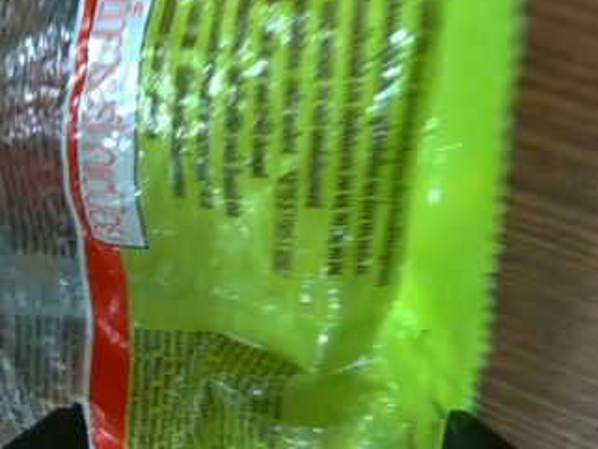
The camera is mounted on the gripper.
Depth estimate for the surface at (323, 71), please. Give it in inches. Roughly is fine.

I'd estimate 4 in.

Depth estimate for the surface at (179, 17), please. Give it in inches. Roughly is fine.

I'd estimate 4 in.

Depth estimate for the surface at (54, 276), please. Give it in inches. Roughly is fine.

I'd estimate 5 in.

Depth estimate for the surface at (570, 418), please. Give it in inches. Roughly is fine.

I'd estimate 5 in.

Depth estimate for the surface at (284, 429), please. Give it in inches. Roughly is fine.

I'd estimate 5 in.

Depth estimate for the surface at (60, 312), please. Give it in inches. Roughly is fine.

I'd estimate 5 in.

